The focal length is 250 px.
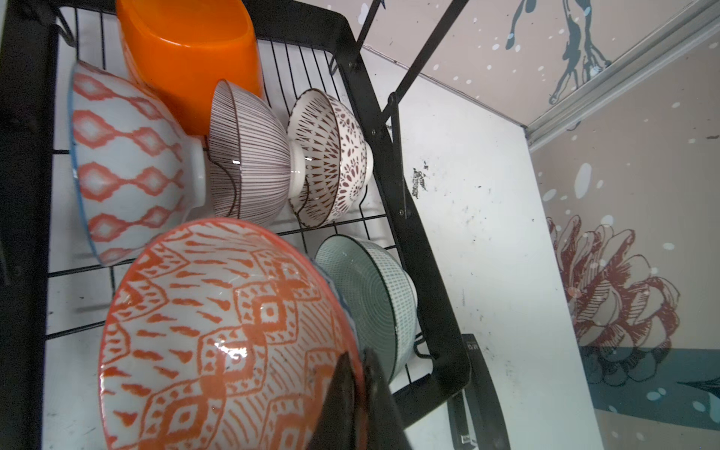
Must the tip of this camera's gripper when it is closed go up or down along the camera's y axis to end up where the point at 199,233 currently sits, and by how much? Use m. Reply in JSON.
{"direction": "up", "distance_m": 0.046}

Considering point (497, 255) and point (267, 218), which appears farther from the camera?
point (497, 255)

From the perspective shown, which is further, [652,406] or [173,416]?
[652,406]

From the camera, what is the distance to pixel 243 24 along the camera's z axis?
206mm

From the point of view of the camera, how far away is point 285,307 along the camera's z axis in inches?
5.33

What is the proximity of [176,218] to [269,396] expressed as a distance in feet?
0.388

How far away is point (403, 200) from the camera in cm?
25.9

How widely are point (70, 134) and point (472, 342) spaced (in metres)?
0.339

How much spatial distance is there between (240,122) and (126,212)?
3.02 inches

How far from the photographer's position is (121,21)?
0.182 m

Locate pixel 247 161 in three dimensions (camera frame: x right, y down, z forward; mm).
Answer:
(-68, -34, 156)

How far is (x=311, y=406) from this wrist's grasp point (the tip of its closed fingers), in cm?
4.9

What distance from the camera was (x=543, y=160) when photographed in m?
0.576

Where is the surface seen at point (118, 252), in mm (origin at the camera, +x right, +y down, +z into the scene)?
(-139, 17, 147)

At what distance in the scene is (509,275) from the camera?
14.92 inches

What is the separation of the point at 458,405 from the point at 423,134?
0.344 metres

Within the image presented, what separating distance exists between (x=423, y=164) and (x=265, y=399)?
341 mm

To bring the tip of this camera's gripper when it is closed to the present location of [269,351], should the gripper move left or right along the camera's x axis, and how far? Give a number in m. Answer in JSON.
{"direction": "left", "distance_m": 0.047}

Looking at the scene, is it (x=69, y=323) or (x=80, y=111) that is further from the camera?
(x=69, y=323)

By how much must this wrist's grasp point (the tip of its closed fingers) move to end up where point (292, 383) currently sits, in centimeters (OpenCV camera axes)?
(-3.3, 2.7, 3.6)

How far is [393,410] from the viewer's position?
67 mm

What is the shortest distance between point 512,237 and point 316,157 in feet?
1.163

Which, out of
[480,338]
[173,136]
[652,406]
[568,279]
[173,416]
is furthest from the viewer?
[568,279]

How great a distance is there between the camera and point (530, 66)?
0.482m

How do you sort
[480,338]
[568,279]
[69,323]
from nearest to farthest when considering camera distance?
[69,323]
[480,338]
[568,279]

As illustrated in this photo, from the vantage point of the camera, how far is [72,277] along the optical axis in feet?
0.619

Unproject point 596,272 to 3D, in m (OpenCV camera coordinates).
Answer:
(0.417, 0.084, 0.443)
